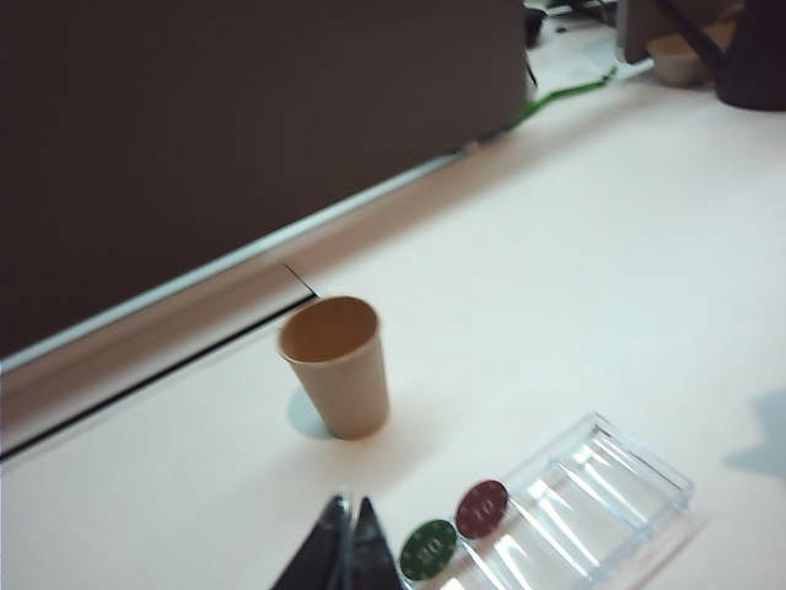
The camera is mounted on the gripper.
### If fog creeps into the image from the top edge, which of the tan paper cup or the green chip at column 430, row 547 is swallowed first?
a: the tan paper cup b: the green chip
a

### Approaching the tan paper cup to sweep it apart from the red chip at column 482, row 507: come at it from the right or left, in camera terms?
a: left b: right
b

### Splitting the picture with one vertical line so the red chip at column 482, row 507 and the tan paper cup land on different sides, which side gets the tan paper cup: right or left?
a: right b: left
b

